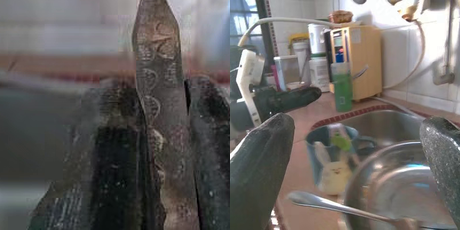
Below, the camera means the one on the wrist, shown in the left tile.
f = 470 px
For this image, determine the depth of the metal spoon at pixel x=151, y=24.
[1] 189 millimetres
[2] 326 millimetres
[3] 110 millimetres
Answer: [3] 110 millimetres
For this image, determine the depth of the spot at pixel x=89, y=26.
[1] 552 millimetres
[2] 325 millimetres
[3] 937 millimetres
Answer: [1] 552 millimetres
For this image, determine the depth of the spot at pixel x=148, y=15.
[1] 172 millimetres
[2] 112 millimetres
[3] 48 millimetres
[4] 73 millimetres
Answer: [2] 112 millimetres
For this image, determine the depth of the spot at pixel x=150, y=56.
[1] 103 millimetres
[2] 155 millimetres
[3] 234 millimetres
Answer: [1] 103 millimetres
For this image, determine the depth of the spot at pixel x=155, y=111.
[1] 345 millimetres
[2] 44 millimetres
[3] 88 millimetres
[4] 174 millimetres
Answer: [3] 88 millimetres
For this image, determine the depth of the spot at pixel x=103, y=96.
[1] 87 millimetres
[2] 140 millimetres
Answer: [1] 87 millimetres
